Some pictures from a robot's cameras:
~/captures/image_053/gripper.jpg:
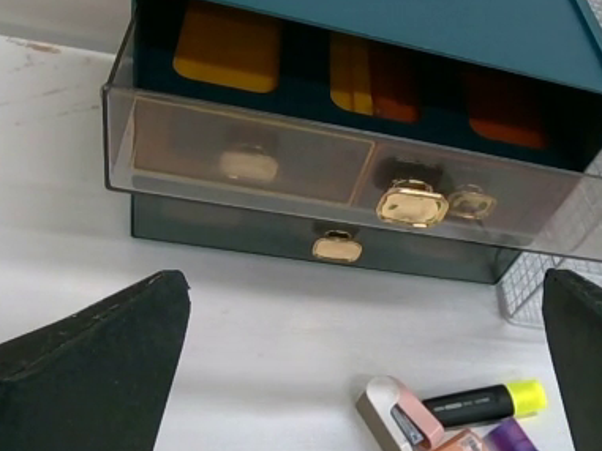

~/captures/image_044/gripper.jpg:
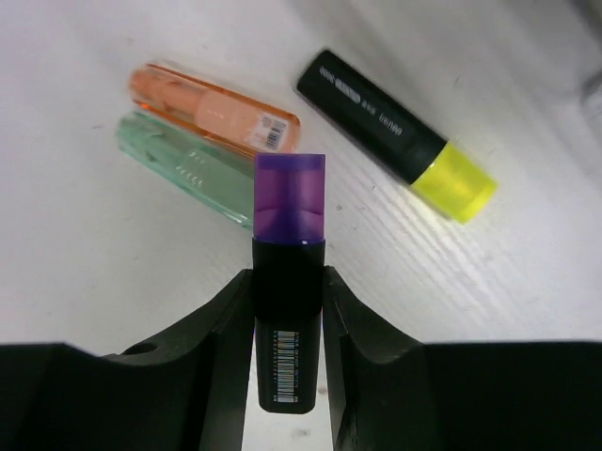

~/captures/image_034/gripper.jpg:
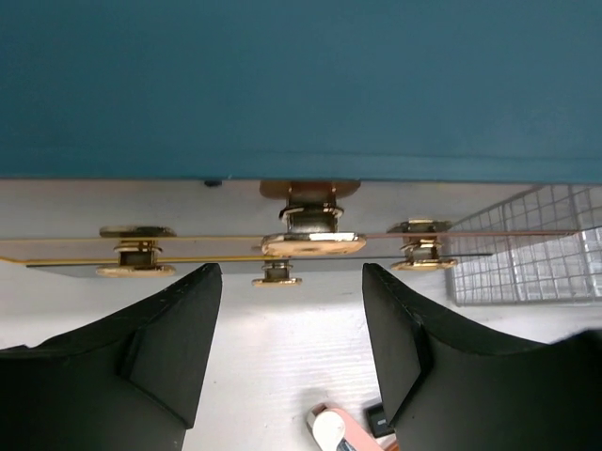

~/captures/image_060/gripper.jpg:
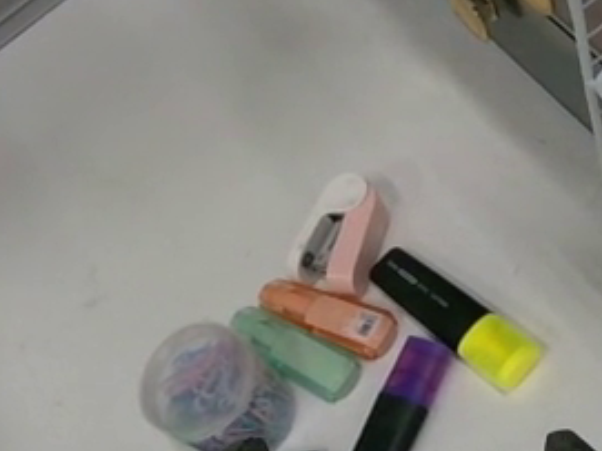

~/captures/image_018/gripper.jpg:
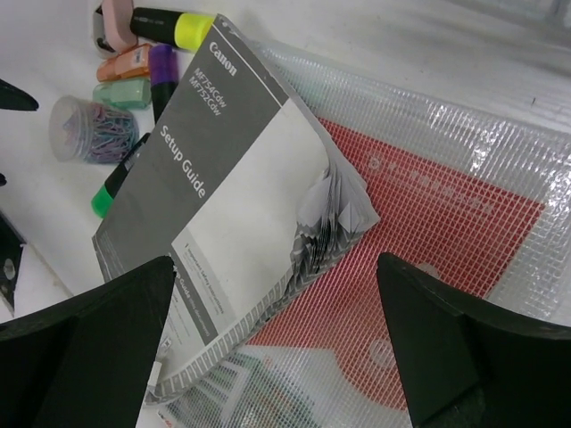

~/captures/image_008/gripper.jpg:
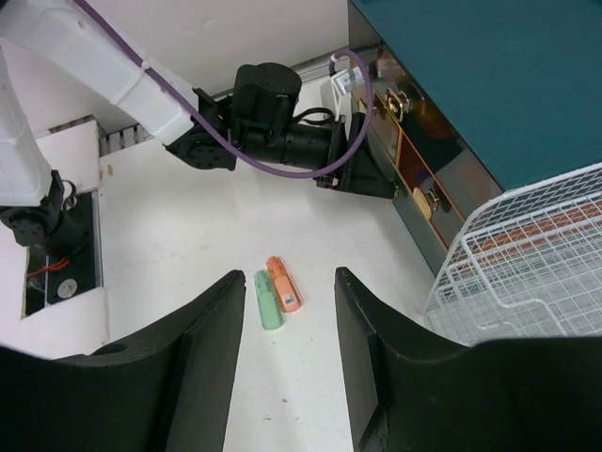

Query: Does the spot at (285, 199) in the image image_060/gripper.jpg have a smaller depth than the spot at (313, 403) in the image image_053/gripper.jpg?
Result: No.
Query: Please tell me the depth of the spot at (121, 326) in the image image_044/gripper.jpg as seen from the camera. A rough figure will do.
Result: 0.20 m.
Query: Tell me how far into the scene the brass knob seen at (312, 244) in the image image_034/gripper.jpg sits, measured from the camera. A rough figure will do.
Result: 0.13 m.
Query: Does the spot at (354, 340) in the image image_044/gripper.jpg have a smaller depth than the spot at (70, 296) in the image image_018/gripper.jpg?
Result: Yes.
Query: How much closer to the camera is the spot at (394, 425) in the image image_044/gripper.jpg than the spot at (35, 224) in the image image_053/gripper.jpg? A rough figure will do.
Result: 0.47 m.
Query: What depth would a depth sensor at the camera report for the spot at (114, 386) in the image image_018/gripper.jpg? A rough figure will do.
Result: 0.10 m.
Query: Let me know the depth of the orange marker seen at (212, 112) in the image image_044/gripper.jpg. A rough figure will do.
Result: 0.17 m.
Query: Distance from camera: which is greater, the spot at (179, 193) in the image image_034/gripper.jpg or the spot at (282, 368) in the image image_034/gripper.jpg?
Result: The spot at (282, 368) in the image image_034/gripper.jpg.
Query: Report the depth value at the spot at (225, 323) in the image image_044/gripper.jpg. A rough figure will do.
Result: 0.09 m.
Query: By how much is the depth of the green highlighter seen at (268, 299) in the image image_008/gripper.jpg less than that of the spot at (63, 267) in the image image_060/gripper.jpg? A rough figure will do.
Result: 0.09 m.
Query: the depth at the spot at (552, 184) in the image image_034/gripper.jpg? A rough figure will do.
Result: 0.12 m.
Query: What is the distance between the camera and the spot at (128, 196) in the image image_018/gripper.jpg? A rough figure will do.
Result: 0.32 m.
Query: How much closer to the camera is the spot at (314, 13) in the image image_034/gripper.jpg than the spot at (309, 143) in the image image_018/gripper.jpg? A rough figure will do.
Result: 0.08 m.
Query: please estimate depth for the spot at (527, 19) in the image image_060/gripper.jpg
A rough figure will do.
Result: 0.45 m.
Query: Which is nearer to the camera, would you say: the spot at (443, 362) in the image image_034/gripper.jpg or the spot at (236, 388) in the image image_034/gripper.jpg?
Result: The spot at (443, 362) in the image image_034/gripper.jpg.
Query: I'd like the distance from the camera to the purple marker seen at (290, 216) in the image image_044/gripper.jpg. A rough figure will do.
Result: 0.13 m.
